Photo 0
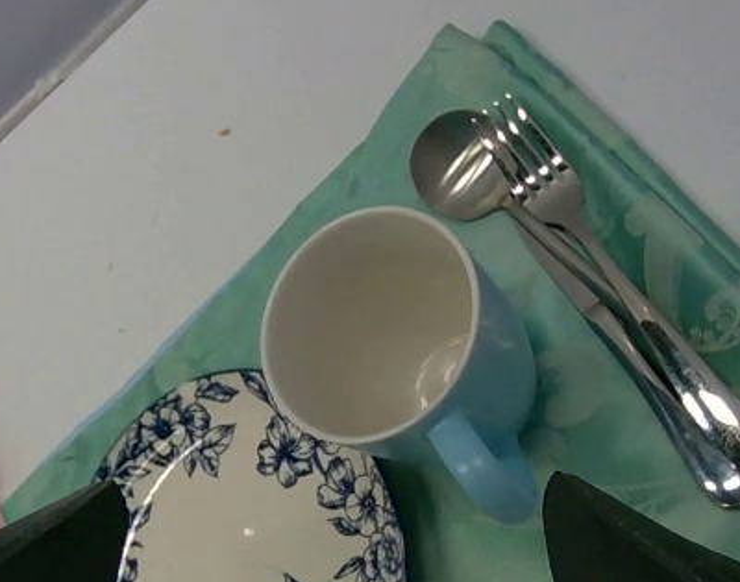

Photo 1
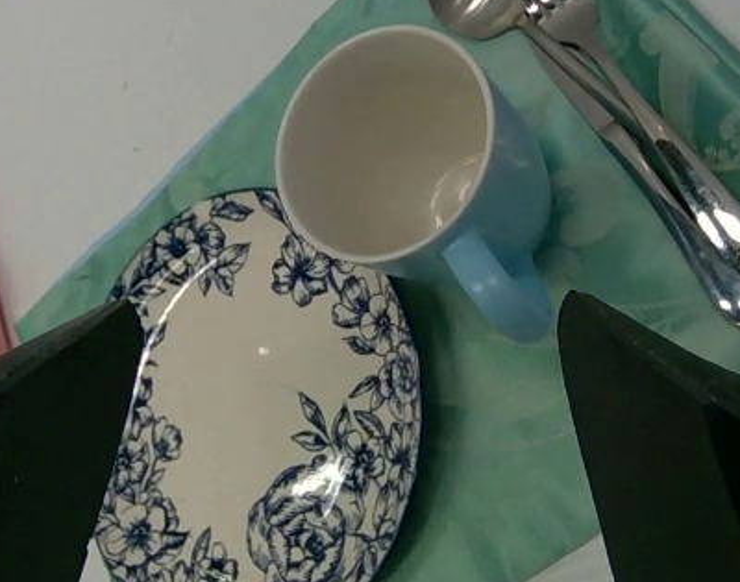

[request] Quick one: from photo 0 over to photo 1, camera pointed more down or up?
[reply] Down.
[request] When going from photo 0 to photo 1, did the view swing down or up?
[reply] Down.
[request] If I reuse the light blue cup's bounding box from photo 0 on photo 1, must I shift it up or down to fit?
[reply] Up.
